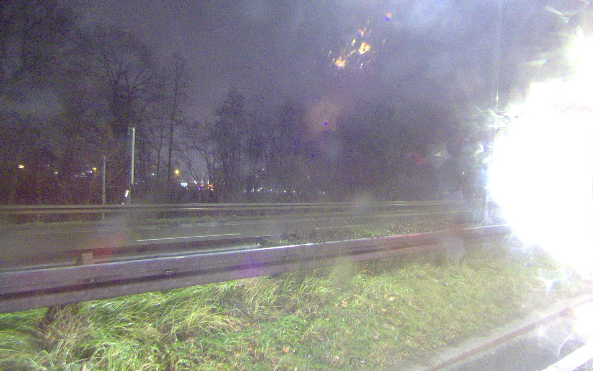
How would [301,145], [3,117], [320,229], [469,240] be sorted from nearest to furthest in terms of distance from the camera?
[320,229] → [469,240] → [3,117] → [301,145]

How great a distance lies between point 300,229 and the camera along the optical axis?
423 cm

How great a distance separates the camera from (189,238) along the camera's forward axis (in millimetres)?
8219

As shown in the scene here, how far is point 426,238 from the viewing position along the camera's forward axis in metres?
4.97

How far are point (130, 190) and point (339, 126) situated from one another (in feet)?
150

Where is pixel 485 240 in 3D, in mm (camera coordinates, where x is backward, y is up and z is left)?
(-6163, -1036, -3775)

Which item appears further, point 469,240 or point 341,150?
point 341,150

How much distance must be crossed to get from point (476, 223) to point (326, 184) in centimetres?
1678

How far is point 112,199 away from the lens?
12.3 metres

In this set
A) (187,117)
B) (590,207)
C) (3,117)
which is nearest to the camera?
(590,207)

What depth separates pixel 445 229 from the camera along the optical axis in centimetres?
506

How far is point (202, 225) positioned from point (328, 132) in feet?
155

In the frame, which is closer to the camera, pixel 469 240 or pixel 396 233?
pixel 396 233

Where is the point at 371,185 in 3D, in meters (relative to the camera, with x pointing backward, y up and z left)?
(-24.32, 0.18, -5.83)

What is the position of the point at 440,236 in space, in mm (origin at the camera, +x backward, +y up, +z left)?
(-5103, -778, -2382)

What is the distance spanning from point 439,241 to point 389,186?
63.5 feet

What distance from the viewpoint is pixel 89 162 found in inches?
488

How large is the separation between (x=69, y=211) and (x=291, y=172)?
12523 mm

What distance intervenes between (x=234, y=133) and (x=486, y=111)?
37.1 m

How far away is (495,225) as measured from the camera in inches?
237

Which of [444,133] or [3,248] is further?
[444,133]

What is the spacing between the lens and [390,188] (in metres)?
27.0

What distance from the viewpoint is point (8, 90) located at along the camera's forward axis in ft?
53.3
